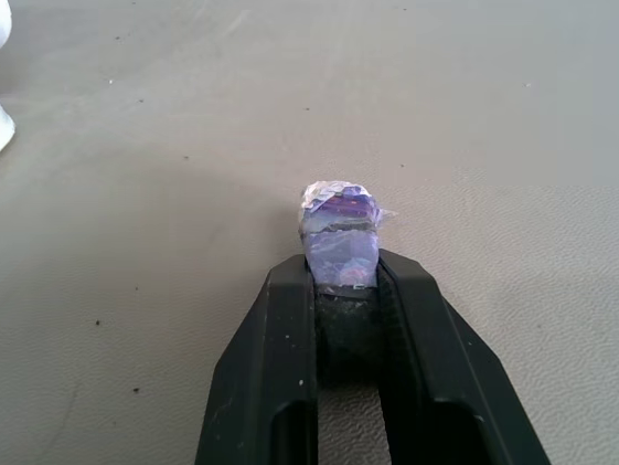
What's the camera depth reading for the surface at (216, 383)?
62 millimetres
What's the camera depth reading for the surface at (426, 54)?
171 millimetres
the depth at the surface at (301, 75)?
162 millimetres
Is it the surface at (47, 92) or the surface at (215, 162) that's farther from the camera?
The surface at (47, 92)
camera to the surface at (371, 366) distance pls
76 millimetres
Can you estimate how far the surface at (47, 92) is from the surface at (139, 204)?
76 millimetres
